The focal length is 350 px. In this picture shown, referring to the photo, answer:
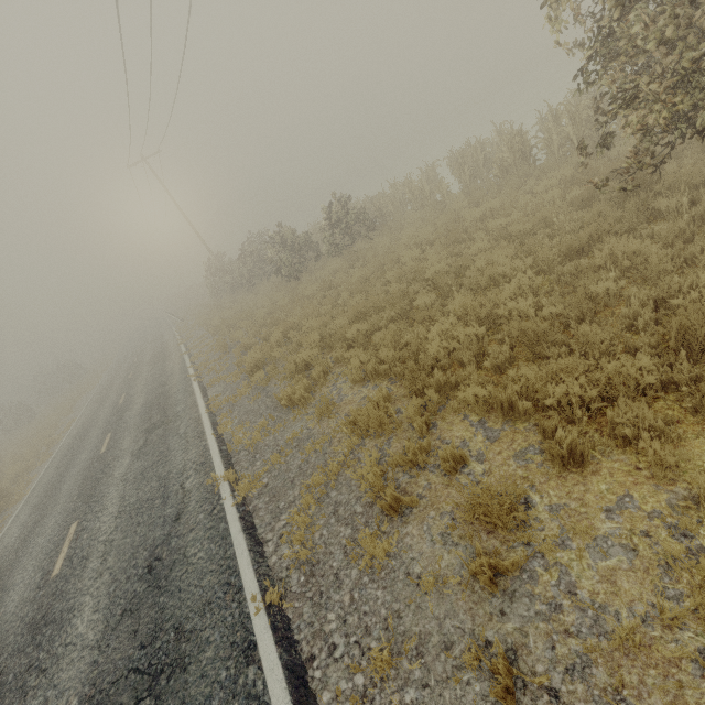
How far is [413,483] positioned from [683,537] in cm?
251

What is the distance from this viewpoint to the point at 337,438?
19.9ft

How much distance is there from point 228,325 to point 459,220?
1241cm

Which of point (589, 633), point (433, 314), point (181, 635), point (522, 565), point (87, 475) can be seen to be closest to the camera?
point (589, 633)

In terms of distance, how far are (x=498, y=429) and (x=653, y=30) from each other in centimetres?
574

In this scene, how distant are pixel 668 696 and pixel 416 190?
1802 cm

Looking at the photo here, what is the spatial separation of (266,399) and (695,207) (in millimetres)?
9072

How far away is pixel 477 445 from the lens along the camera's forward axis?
443 centimetres

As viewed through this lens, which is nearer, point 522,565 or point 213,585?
point 522,565

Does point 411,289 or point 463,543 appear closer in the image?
point 463,543

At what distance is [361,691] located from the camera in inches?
118

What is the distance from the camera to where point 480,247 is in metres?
8.91

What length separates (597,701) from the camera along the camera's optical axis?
90.7 inches

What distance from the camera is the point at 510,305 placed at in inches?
230

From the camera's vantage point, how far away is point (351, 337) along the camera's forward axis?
8.60m

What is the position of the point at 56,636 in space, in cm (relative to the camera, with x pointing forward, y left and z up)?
(537, 450, -432)

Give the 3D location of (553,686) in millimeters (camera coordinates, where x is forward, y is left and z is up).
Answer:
(2455, -1400, -2328)

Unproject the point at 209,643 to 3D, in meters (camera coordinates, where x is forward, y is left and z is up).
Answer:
(3.95, 1.60, -3.26)

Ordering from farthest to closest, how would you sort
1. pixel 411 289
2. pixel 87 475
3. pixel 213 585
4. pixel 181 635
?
pixel 87 475
pixel 411 289
pixel 213 585
pixel 181 635

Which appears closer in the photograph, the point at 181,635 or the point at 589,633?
the point at 589,633

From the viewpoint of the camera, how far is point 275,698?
318 centimetres

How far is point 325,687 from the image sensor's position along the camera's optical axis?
3152 millimetres
